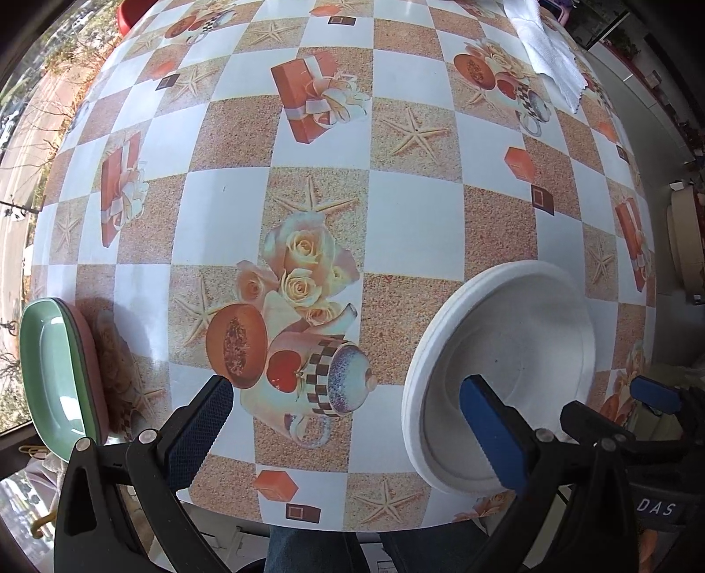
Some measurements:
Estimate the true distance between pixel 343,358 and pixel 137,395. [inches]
Around 6.2 inches.
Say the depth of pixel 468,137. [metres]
Roughly 0.157 metres.
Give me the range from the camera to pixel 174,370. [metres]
About 0.152 metres from the camera.
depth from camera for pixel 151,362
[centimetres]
Estimated at 15.1 centimetres.
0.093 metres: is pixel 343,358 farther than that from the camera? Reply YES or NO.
YES
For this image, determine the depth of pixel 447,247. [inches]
Looks like 6.2 inches.
